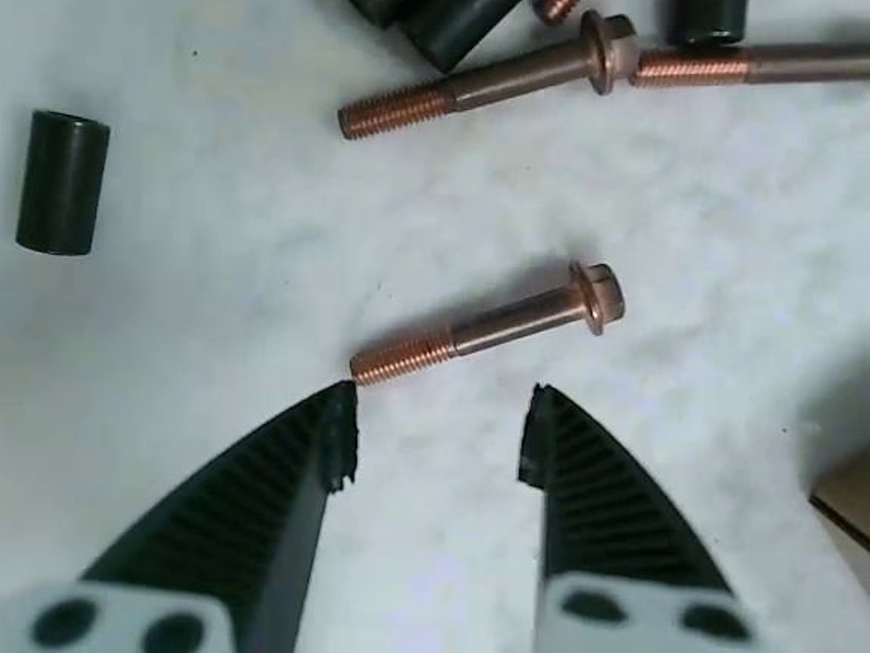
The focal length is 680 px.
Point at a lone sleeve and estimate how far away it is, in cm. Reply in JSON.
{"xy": [64, 180], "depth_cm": 16.4}
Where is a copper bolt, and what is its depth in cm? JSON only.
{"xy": [486, 324], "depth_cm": 17.8}
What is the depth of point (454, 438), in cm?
19.5
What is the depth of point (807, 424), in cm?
19.5
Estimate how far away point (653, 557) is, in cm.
8.8
